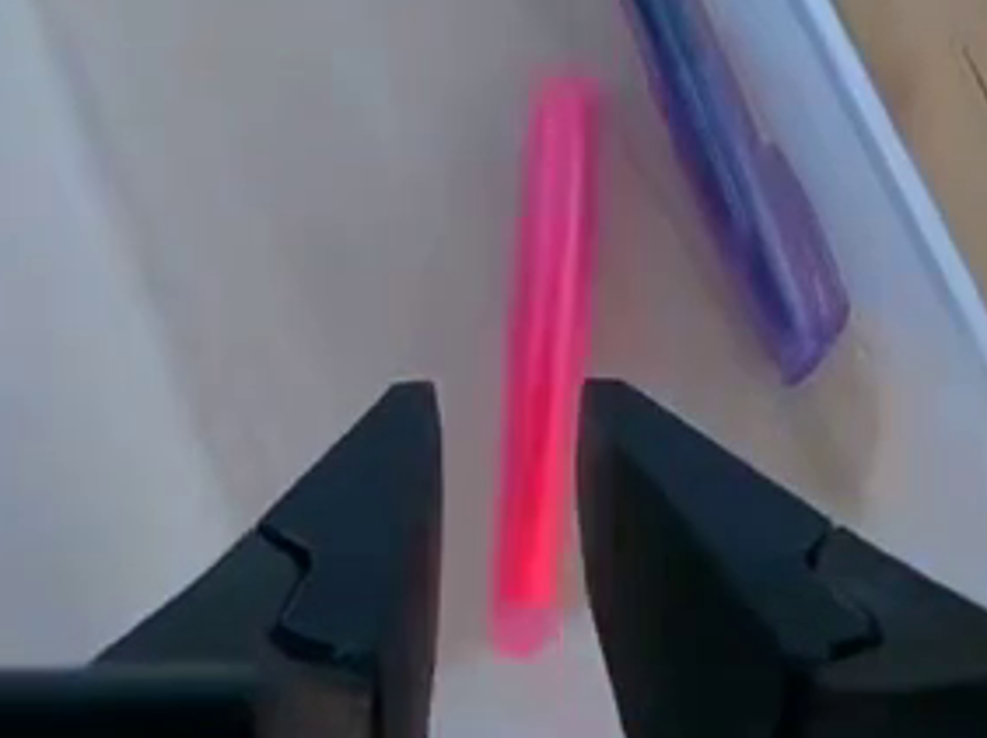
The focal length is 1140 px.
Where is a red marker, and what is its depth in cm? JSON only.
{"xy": [547, 337], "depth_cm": 17.7}
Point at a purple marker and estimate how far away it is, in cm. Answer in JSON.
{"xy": [750, 194], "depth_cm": 17.0}
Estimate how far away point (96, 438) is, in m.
0.199
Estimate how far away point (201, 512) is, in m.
0.200
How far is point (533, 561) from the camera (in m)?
0.178
